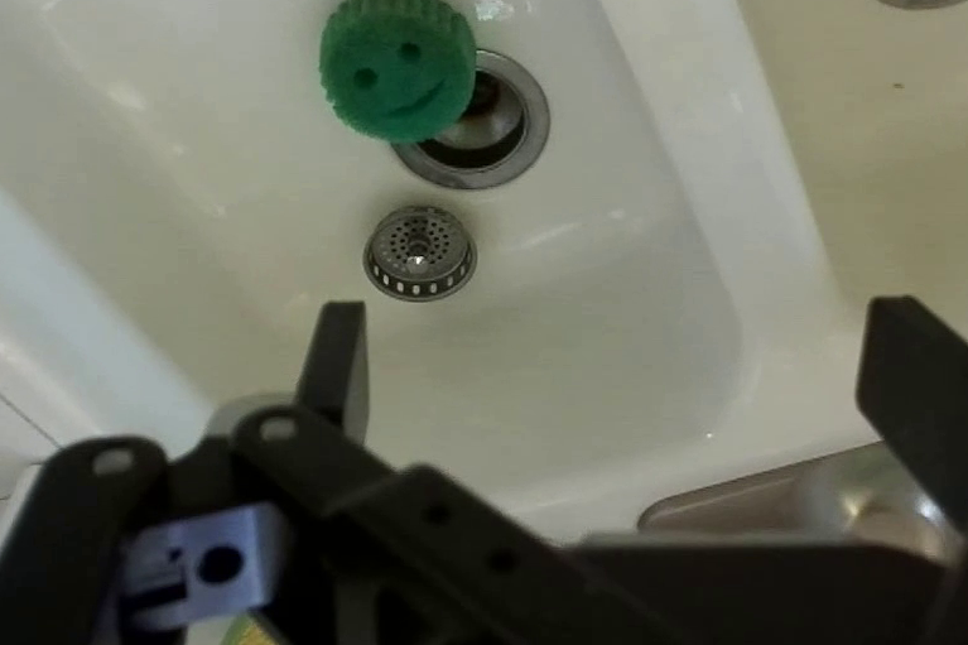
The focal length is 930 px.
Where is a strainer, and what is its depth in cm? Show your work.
Position in the image: (418, 254)
Edges: (365, 253), (476, 253)
Apparent size = 476 - 365 = 111 px
True size ~ 8.1 cm
Distance from the camera = focal length * true size / apparent size = 930 * 8.1 / 111 = 67.9 cm
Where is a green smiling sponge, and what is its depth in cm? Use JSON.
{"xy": [395, 70], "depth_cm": 57.4}
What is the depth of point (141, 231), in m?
0.623
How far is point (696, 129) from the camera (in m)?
0.434
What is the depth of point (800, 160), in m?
0.619
